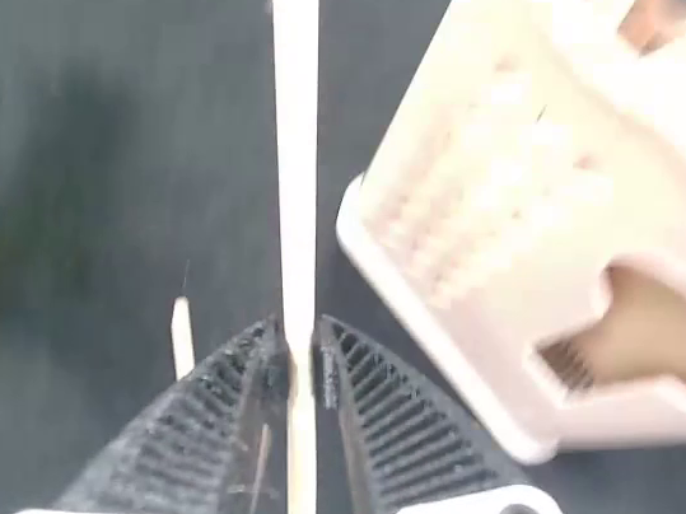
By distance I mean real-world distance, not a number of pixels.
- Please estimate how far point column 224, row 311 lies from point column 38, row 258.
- About 0.08 metres.
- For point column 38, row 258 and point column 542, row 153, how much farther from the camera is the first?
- About 0.08 metres.
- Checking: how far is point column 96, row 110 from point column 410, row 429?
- About 0.22 metres.
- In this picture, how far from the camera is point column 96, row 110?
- About 0.26 metres.
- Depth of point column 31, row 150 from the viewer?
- About 0.25 metres.
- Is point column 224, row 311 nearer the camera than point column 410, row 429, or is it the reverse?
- Point column 410, row 429.
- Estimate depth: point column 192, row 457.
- About 0.09 metres.
